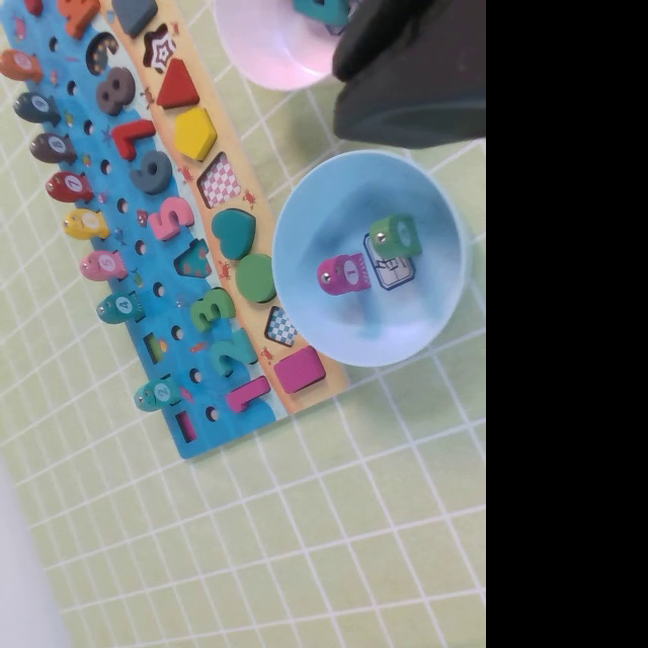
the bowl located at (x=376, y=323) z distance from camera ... 38.8 cm
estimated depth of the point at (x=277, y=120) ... 41.5 cm
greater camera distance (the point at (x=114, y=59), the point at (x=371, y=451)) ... the point at (x=114, y=59)
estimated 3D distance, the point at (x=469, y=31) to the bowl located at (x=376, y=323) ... 32.7 cm
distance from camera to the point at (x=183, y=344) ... 49.6 cm
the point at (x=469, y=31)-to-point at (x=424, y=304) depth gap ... 30.2 cm
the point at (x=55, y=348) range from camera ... 61.0 cm
